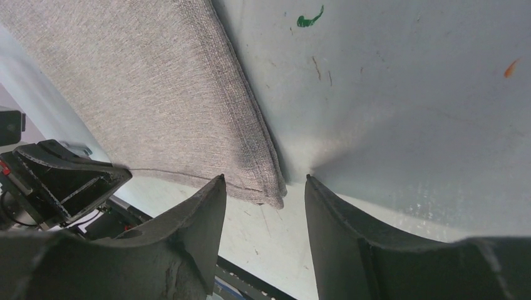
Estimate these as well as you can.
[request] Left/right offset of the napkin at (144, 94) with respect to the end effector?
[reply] 0.087 m to the left.
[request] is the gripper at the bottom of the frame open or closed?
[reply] Open, with a gap between fingers
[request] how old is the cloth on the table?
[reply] Can't tell from a photo
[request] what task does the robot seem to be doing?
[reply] It looks like it's handling or folding a cloth on a table.
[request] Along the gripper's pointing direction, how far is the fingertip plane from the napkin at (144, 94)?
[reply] 0.073 m.
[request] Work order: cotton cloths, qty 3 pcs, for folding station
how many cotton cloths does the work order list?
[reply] 3 pcs
